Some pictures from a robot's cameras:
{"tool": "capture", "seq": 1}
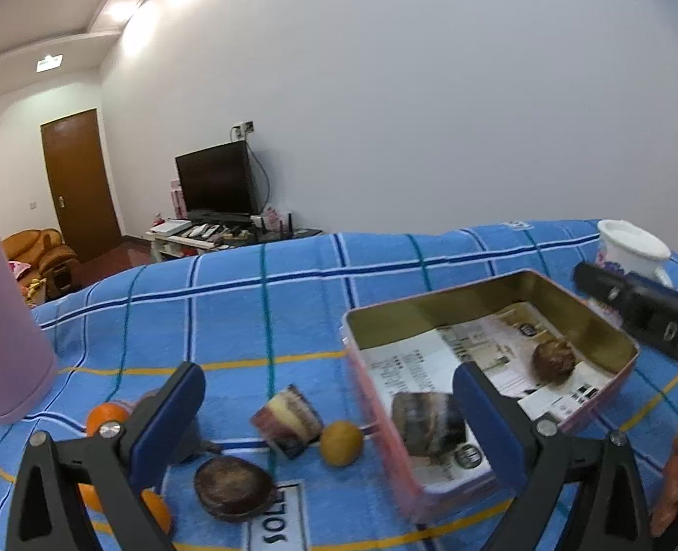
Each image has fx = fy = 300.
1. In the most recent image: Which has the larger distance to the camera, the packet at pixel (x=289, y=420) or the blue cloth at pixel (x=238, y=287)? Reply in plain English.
The blue cloth is the farther one.
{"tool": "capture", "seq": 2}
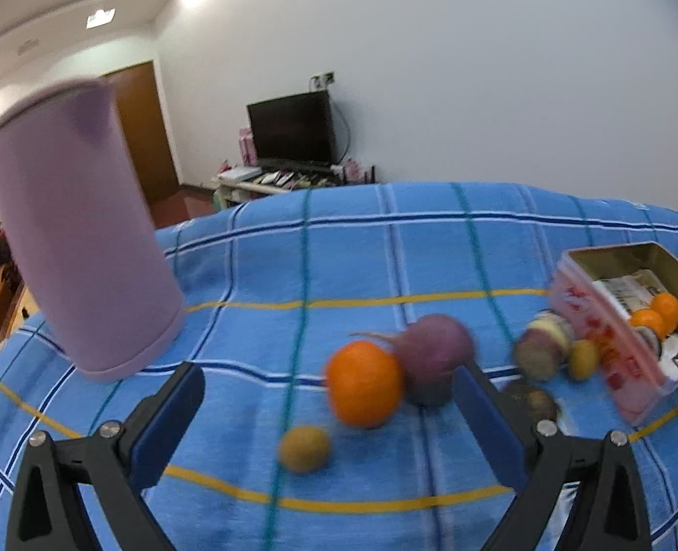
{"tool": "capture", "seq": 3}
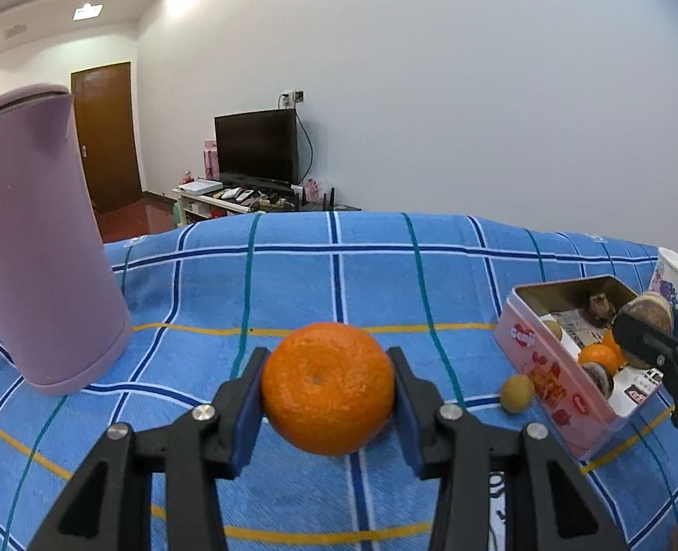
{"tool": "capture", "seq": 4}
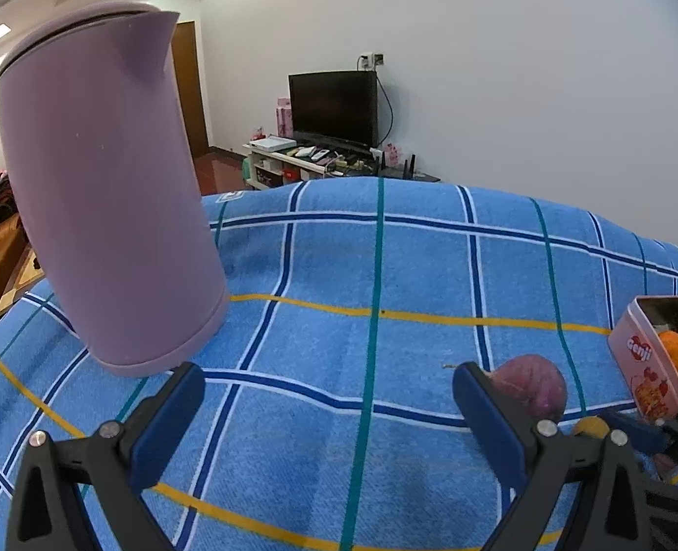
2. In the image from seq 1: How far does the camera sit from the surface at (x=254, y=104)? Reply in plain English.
The depth is 1.49 m.
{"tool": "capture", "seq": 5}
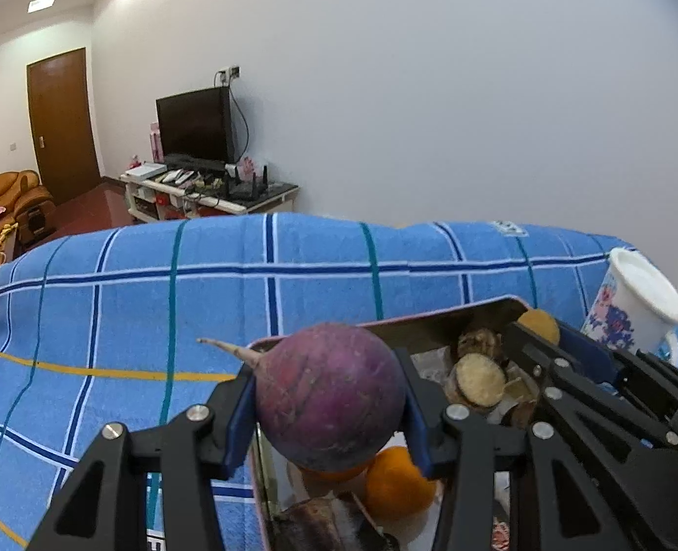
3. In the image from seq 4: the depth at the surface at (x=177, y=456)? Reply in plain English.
0.12 m.
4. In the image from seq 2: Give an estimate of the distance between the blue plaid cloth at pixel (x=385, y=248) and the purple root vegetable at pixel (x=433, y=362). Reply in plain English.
Just about 0.14 m.
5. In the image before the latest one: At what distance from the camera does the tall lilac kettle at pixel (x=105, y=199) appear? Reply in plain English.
0.11 m, roughly.
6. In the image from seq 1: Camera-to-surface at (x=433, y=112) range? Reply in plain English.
Looks like 1.06 m.
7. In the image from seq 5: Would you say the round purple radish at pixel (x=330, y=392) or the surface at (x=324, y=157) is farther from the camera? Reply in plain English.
The surface at (x=324, y=157) is further away.
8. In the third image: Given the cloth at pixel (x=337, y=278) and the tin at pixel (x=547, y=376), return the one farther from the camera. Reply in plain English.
Farther: the cloth
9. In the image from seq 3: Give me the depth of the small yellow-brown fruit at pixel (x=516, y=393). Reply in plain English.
The camera is 0.16 m from the small yellow-brown fruit at pixel (x=516, y=393).
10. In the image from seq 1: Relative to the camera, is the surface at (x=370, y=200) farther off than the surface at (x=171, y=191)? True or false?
False.
